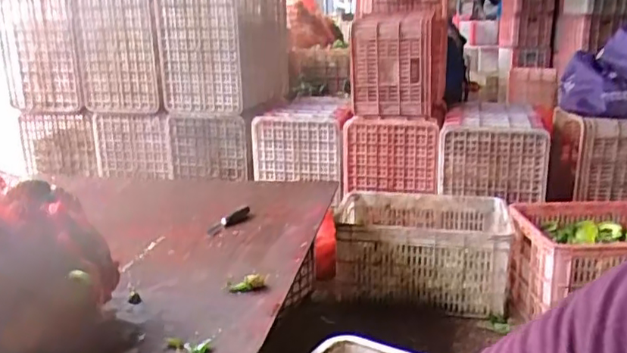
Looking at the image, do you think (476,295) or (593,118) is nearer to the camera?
(476,295)

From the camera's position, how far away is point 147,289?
1.12 m

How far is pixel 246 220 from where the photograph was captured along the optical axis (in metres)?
1.41

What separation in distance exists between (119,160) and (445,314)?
4.725ft

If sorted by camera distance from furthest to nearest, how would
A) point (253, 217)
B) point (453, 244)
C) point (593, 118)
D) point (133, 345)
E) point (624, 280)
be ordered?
1. point (593, 118)
2. point (453, 244)
3. point (253, 217)
4. point (133, 345)
5. point (624, 280)

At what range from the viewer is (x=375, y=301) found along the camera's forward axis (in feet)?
5.29

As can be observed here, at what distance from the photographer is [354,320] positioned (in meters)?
1.61

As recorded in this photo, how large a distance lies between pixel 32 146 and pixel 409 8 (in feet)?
5.31

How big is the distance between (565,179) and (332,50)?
1316 mm

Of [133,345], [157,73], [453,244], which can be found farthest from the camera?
[157,73]

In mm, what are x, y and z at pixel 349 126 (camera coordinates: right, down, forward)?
(113, -158, 1810)

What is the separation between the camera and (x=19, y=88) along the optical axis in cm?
240.9

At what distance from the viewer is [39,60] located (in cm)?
236.1

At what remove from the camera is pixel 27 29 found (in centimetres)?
237.9

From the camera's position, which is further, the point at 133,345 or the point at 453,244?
the point at 453,244

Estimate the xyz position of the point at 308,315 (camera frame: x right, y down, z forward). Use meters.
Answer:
(-0.014, 0.383, 1.587)

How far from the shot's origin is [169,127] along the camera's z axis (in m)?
2.22

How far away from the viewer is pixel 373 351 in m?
1.00

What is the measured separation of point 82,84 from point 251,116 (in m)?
0.75

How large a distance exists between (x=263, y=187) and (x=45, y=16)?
1385 mm

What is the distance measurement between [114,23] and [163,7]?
28.1 cm

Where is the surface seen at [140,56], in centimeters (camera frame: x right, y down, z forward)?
(-65.9, -45.7, 219.1)

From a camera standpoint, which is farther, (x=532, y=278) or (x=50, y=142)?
(x=50, y=142)
